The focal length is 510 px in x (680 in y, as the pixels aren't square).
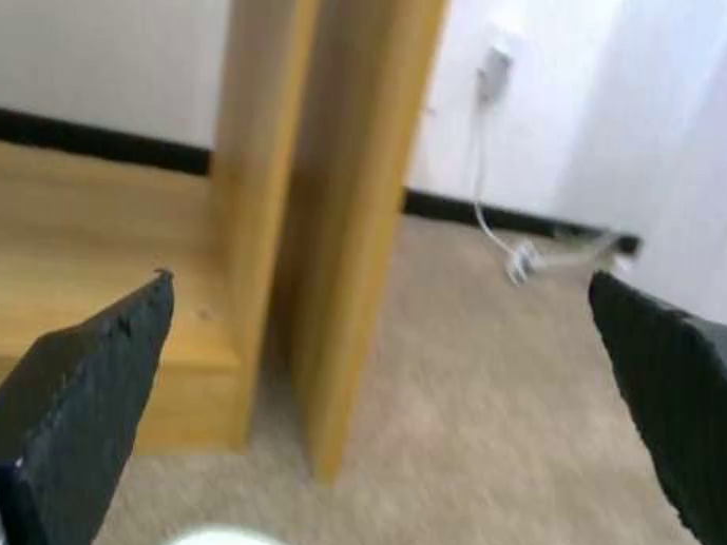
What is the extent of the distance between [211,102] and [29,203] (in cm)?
48.4

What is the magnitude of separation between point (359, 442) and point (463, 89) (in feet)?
2.666

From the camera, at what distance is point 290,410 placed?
65.5 cm

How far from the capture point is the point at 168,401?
0.522 m

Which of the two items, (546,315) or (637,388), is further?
(546,315)

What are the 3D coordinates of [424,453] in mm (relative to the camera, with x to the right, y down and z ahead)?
(80, 180, 678)

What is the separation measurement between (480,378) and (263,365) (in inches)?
14.49

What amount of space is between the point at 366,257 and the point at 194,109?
0.717 m

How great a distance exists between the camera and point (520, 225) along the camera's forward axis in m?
1.442

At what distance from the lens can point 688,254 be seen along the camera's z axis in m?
1.059

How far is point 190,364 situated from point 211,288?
123 mm

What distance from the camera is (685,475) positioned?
9.4 cm

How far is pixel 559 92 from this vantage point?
1329 millimetres

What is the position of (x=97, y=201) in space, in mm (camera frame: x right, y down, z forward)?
(-367, -73, 695)

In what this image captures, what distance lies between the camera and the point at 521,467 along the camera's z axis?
28.30 inches

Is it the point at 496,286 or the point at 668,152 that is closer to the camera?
the point at 496,286

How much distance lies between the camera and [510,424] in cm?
78.7

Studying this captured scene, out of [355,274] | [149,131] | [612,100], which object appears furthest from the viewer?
[612,100]

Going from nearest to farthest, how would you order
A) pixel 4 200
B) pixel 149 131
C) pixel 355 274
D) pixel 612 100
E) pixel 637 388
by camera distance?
pixel 637 388
pixel 355 274
pixel 4 200
pixel 149 131
pixel 612 100

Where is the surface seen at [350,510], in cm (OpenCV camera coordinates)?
(-1.5, 20.1, 57.0)

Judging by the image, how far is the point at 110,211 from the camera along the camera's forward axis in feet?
2.253

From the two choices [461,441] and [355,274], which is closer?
[355,274]

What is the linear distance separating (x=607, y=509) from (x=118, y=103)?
101.7 cm
